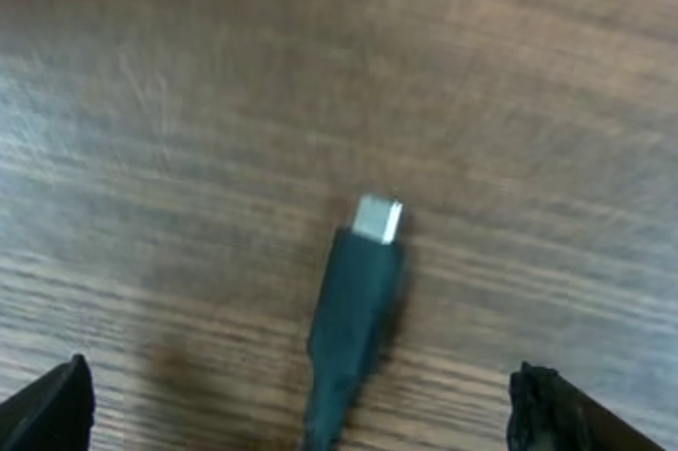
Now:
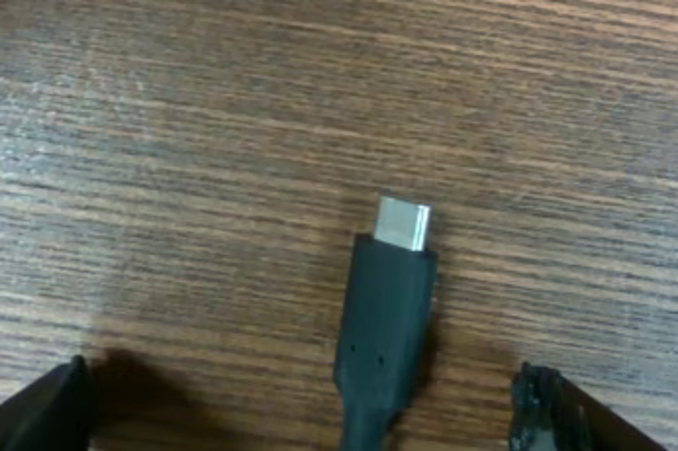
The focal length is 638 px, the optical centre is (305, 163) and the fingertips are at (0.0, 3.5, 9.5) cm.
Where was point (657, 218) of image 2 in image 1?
[589, 236]
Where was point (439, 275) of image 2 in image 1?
[404, 269]
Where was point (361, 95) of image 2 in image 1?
[352, 110]
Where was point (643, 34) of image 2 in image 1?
[589, 81]
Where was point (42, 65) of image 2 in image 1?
[81, 58]
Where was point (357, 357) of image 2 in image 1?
[328, 334]
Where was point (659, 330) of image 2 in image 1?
[583, 332]
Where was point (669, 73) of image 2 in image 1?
[608, 116]
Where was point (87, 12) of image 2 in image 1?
[125, 18]
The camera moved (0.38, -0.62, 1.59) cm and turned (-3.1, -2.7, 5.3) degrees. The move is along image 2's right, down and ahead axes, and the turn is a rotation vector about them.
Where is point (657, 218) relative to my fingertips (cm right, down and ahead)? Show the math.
Match in image 1: (589, 236)
Lens distortion: small
With the camera's turn undone = (589, 236) rotated by (3.1, 2.7, -5.3) degrees = (629, 174)
Disparity in y = 174 - 218 = -44 px
Pixels from centre = 174 - 163 = 11 px
Depth = (focal length * move down - pixels from centre * move ahead) / disparity = (638 * (-0.62) - 11 * 1.59) / (-44) = (-395.56 - 17.49) / (-44) = -413.05 / (-44) = 9.4 cm
Right of the camera = (x - centre x) * depth / focal length = (657 - 305) * 9.4 / 638 = 5.2 cm
Down from the camera = (y - centre y) * depth / focal length = (218 - 163) * 9.4 / 638 = 0.8 cm
Offset = (right, down, depth) - fingertips = (5.2, 0.8, 9.4) - (0.0, 3.5, 9.5) = (5.2, -2.7, -0.1) cm
Between the fingers? no
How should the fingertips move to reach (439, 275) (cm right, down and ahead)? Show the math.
Match in image 1: (404, 269)
Lens distortion: small
With the camera's turn undone = (404, 269) rotated by (3.1, 2.7, -5.3) degrees = (442, 224)
Disparity in y = 224 - 275 = -51 px
Pixels from centre = 224 - 163 = 61 px
Depth = (focal length * move down - pixels from centre * move ahead) / disparity = (638 * (-0.62) - 61 * 1.59) / (-51) = (-395.56 - 96.99) / (-51) = -492.55 / (-51) = 9.7 cm
Right of the camera = (x - centre x) * depth / focal length = (439 - 305) * 9.7 / 638 = 2.0 cm
Down from the camera = (y - centre y) * depth / focal length = (275 - 163) * 9.7 / 638 = 1.7 cm
Offset = (right, down, depth) - fingertips = (2.0, 1.7, 9.7) - (0.0, 3.5, 9.5) = (2.0, -1.8, 0.2) cm
Between the fingers? maybe
